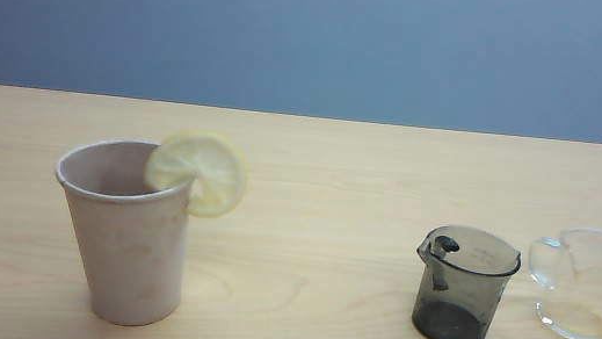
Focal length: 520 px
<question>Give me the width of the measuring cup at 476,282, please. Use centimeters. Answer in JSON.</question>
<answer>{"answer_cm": 4.9}</answer>
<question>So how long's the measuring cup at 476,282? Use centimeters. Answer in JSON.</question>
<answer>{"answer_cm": 8.1}</answer>
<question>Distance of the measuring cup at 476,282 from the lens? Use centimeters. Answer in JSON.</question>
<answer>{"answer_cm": 31.0}</answer>
